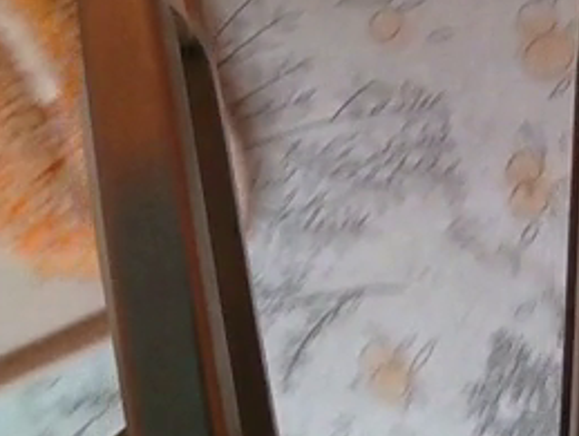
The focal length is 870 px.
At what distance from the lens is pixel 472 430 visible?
22.8cm

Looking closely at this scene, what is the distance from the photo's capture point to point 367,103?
0.226 metres

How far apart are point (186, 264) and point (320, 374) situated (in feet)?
0.532

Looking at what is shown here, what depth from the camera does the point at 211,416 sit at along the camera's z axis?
79 mm

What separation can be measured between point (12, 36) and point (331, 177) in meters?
0.084

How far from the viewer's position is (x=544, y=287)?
0.220 m

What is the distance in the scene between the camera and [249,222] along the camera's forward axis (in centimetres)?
23.7

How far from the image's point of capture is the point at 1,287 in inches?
10.00

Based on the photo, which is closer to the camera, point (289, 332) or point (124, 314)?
point (124, 314)

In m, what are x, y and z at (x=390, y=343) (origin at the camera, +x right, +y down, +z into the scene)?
(0.027, 0.033, 0.231)

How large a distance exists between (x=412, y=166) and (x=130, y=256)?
0.498 feet

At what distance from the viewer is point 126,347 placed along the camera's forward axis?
0.265 ft

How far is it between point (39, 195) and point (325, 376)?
87mm

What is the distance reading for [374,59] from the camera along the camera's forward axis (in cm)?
22.4

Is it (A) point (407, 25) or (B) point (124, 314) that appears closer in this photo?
(B) point (124, 314)

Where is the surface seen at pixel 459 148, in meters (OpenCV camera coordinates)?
(0.044, -0.018, 0.221)

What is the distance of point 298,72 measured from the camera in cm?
23.0

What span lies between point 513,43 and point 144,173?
156 mm

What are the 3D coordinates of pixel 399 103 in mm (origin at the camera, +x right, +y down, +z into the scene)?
(29, -30, 224)

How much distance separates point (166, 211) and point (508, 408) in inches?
6.59

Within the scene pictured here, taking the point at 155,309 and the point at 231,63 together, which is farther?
the point at 231,63
